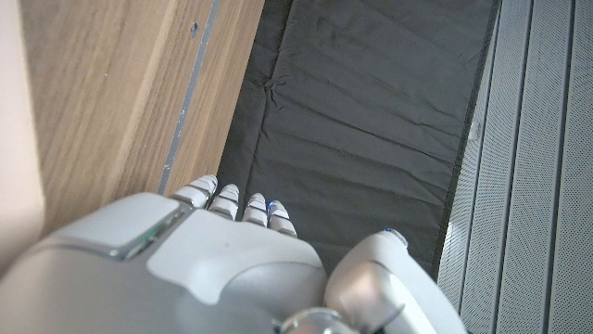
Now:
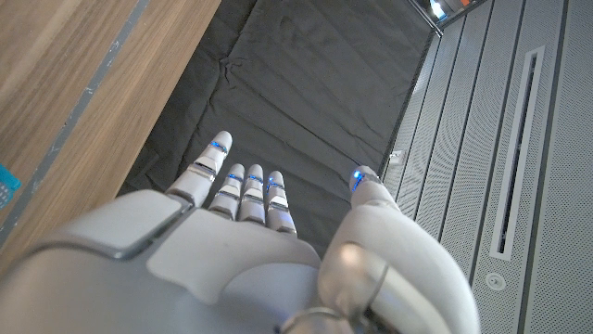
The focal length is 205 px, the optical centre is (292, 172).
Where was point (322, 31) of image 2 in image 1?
[363, 18]
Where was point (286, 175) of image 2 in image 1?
[348, 185]
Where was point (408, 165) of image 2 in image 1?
[486, 138]
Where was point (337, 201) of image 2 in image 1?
[412, 203]
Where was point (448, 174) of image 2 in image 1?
[553, 140]
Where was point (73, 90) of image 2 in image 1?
[156, 173]
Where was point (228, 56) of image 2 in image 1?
[271, 77]
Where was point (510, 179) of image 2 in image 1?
out of view
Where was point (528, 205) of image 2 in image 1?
out of view
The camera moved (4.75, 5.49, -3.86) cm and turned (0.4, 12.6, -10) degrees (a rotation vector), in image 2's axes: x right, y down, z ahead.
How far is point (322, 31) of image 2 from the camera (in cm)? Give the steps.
In image 1: (363, 18)
Lens distortion: small, but non-square pixels can throw off triangulation
Depth ≈ 80.5 cm
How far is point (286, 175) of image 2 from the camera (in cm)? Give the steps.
In image 1: (348, 185)
Lens distortion: small
With the camera's turn undone = (348, 185) rotated by (-0.4, -12.6, 10) degrees = (299, 191)
Disparity in y = 191 - 175 = 16 px
Pixels from centre = 191 - 172 = 19 px
Depth = (focal length × move down - pixels from centre × move ahead) / disparity = (205 × 5.49 - 19 × (-3.86)) / 16 = (1125.45 - (-73.34)) / 16 = 1198.79 / 16 = 74.9 cm
